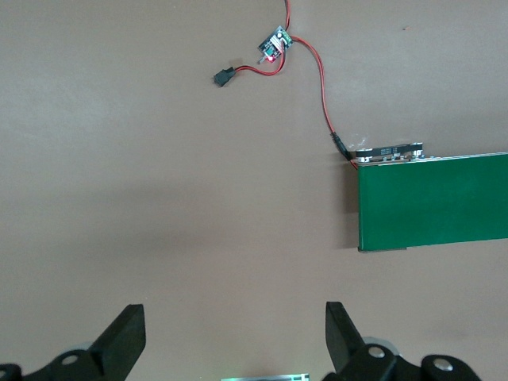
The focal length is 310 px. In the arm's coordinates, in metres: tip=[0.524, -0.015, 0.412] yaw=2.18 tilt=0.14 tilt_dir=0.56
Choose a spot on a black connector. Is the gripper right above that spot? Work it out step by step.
Black connector: pixel (221, 78)
Going straight down, the gripper lands at: (252, 175)
Error right in the picture ~ -0.051 m
Error up in the picture ~ 0.170 m
Picture right, in the arm's axes = (cos(yaw), sin(yaw)) = (cos(2.18), sin(2.18)) = (-0.572, 0.820)
Picture up, in the arm's axes = (-sin(yaw), cos(yaw)) = (-0.820, -0.572)
Move = error right * picture right + error up * picture up = -0.051 * (-0.572, 0.820) + 0.170 * (-0.820, -0.572) = (-0.110, -0.139) m
Goal = tip + move = (0.524, -0.015) + (-0.110, -0.139) = (0.414, -0.154) m
Distance to move = sqrt((-0.110)**2 + (-0.139)**2) = 0.177 m
Lined up (within 0.02 m)? 0.177 >= 0.02, so no
